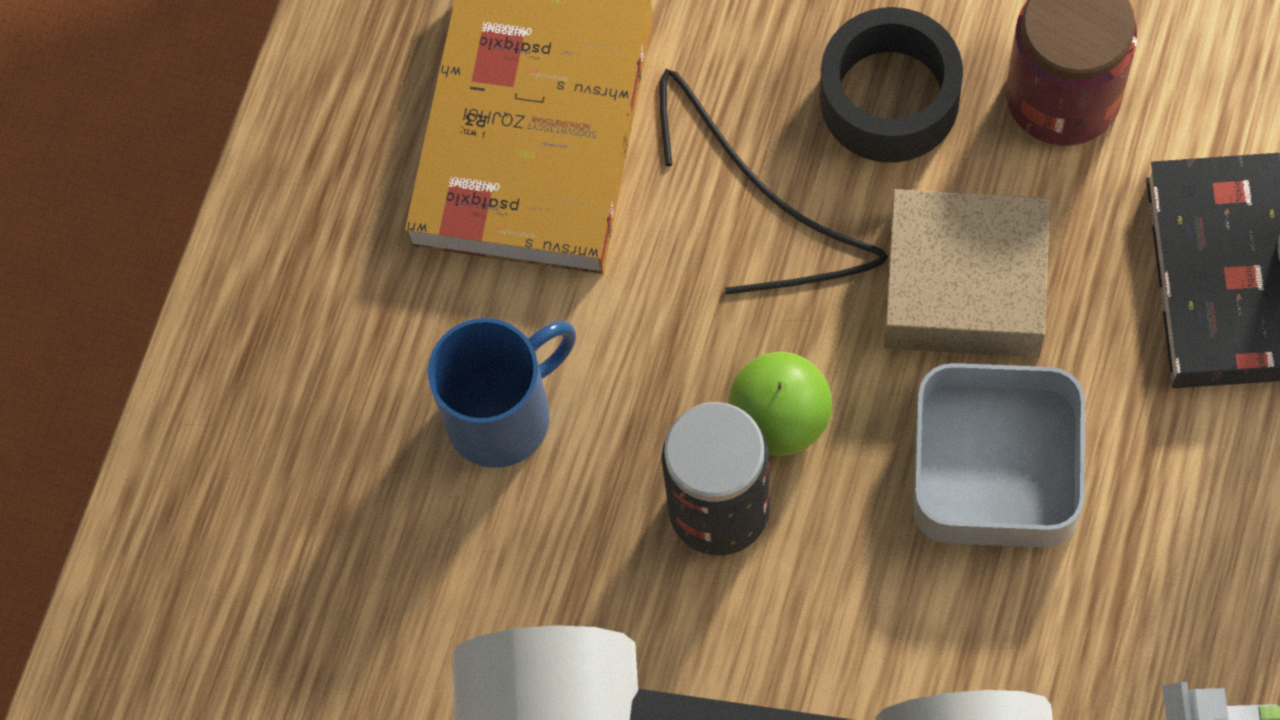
**How far back from the lens is the box @ (967,273)? Round it.**
7 feet

**The tray @ (999,455) — depth? Round it.**
7 feet

**Estimate, in the real 3D scene, the distance from pixel (374,215) to pixel (1131,291). Round it.**
2 feet

**How far is pixel (573,267) from me, looking through this camera? Round it.**
7 feet

**How far does the camera sit from the jar @ (716,478)? Round it.**
6 feet

**Camera-to-mug @ (494,384) range? Round it.**
7 feet

